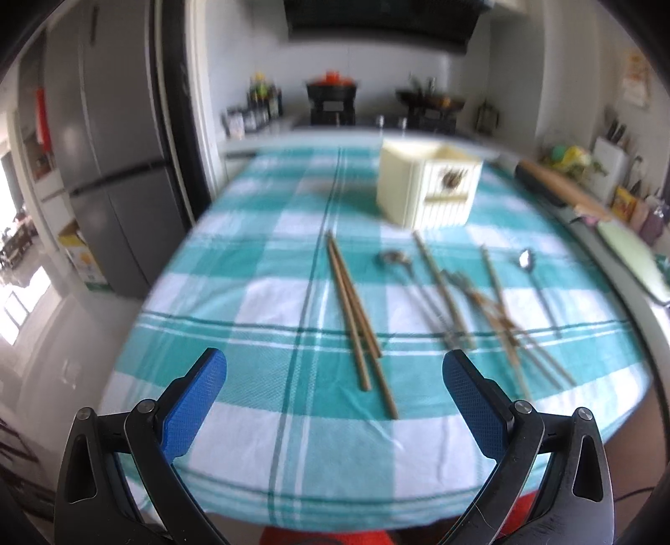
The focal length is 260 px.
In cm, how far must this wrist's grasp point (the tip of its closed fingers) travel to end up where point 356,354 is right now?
13.3

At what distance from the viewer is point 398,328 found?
27.9 cm

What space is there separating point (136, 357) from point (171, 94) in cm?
81.6

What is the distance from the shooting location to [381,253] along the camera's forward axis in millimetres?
377

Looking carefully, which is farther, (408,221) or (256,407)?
(408,221)

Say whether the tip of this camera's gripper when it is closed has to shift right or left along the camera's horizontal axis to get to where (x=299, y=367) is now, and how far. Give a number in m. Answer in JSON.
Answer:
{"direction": "left", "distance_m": 0.034}

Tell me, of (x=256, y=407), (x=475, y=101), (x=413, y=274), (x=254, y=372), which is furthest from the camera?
(x=475, y=101)

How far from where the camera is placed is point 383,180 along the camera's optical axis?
1.457 ft

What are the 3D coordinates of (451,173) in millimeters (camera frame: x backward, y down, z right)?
(-359, -167, 188)

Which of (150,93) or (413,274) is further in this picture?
(150,93)

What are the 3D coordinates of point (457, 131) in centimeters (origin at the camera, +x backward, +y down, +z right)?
(-94.4, -66.5, 56.4)

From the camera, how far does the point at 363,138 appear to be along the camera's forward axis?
0.755 m

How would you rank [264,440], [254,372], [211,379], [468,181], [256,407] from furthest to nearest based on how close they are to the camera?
[468,181] > [254,372] > [256,407] > [264,440] > [211,379]

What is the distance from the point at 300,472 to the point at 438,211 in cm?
41.9

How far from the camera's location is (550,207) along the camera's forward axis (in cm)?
51.8

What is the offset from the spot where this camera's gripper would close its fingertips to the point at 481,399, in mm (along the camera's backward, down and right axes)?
(55, 10, 54)

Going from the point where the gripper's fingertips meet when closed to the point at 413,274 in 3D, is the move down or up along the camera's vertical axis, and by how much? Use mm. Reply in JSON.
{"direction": "up", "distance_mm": 39}

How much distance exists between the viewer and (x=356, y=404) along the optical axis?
215 millimetres

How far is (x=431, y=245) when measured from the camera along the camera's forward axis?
39.5 centimetres

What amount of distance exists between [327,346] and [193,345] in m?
0.154

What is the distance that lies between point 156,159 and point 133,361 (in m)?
0.835

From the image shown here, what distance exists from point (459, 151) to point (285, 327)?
445 millimetres

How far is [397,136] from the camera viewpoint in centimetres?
75.5

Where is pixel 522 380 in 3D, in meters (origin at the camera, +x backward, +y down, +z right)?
(-0.210, 0.111, 0.206)

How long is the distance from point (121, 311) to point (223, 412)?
160.3 cm

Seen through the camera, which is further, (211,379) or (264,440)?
(264,440)

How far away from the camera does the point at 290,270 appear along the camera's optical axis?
351 millimetres
